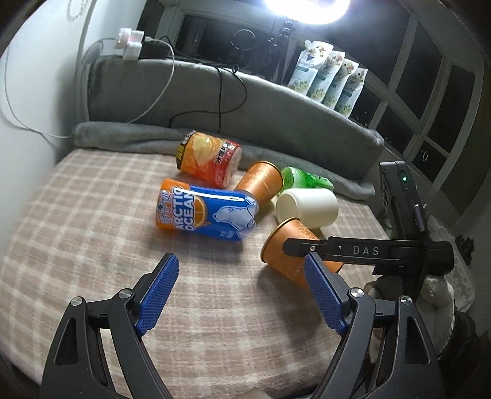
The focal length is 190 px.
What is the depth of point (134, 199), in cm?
25.5
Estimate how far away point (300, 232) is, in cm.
20.4
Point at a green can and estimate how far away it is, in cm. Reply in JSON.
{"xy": [295, 178], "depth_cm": 33.8}
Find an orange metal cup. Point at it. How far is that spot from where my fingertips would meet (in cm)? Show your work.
Where the fingertips would meet: at (241, 253), depth ≈ 13.1 cm
Orange metal cup: at (263, 179), depth ≈ 29.8 cm
Ahead = object depth - fingertip depth = 29.8 - 13.1 = 16.7 cm
Right of the fingertips ≈ 3.4 cm
Down from the fingertips ≈ -7.4 cm
Distance = √(ahead² + right² + down²) = √(16.7² + 3.4² + (-7.4)²) = 18.6 cm
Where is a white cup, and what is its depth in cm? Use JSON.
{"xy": [316, 207], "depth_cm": 28.2}
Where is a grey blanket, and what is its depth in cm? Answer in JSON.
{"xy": [111, 136], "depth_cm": 30.6}
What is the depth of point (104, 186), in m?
0.249
